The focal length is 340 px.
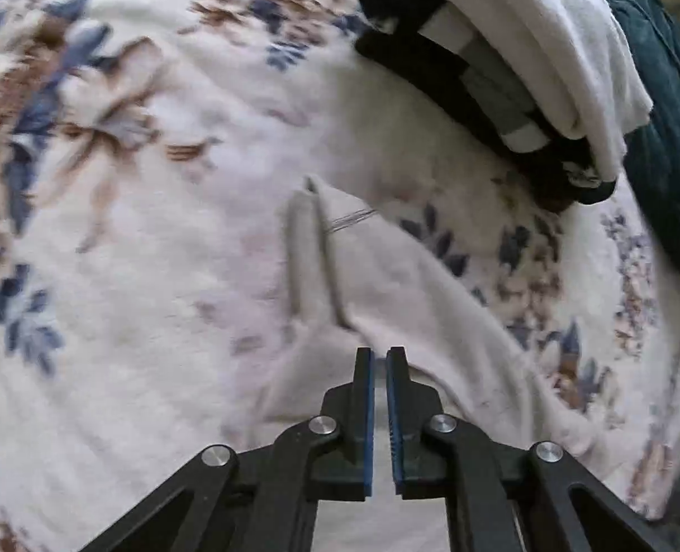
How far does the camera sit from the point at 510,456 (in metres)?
0.064

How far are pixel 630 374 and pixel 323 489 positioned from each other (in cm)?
50.3

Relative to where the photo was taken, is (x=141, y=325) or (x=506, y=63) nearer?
(x=141, y=325)

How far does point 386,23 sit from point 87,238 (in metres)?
0.245

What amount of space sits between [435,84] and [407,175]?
0.285ft

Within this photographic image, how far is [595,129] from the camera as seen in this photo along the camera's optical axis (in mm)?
182

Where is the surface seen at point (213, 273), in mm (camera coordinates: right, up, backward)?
(-71, 1, -184)

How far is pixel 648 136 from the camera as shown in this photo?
0.356 metres

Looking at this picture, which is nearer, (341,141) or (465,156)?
(341,141)

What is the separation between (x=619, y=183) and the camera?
38.8cm

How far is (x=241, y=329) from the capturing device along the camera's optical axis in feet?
0.612

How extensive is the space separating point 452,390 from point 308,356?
10.0 centimetres

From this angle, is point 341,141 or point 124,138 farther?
point 341,141

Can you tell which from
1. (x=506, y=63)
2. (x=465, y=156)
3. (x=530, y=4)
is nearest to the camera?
(x=530, y=4)

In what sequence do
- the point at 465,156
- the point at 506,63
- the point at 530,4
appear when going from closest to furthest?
the point at 530,4, the point at 506,63, the point at 465,156

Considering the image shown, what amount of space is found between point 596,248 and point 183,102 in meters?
0.449

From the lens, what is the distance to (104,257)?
158 millimetres

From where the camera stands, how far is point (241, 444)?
0.174 m

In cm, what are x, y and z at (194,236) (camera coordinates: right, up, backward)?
(-8.3, 2.1, -18.1)

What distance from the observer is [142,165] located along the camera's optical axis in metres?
0.171

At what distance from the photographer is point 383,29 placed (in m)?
0.209

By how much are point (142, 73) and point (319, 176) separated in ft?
0.481

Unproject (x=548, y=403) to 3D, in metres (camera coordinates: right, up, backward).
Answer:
(0.172, -0.110, -0.234)
